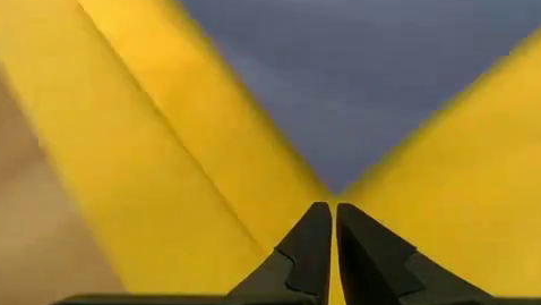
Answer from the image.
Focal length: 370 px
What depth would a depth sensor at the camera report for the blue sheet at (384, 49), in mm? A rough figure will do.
140
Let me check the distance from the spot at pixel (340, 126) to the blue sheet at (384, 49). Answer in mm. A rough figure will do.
34
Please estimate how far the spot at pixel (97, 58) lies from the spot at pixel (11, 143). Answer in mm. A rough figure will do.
46
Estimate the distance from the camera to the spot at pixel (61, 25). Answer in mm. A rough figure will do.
140
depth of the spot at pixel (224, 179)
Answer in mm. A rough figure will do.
148
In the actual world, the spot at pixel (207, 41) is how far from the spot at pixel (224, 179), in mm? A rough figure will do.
54
